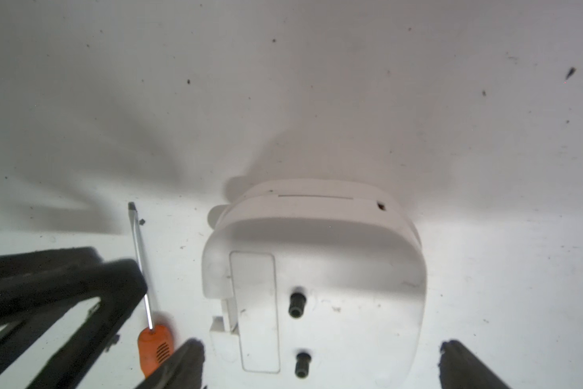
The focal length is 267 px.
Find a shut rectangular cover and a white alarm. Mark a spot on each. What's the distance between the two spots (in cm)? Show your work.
Shut rectangular cover: at (255, 311), depth ≈ 11.0 cm
White alarm: at (313, 263), depth ≈ 10.0 cm
Offset in the image plane ≈ 3.2 cm
Depth offset = 11.0 - 10.0 = 1.0 cm
Total distance = √(offset in the image plane² + depth offset²) = √(3.2² + 1.0²) = 3.4 cm
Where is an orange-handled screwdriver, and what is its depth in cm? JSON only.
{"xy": [154, 350], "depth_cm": 15.7}
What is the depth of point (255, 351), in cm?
11.8
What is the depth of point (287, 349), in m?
0.116
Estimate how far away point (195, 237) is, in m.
0.143
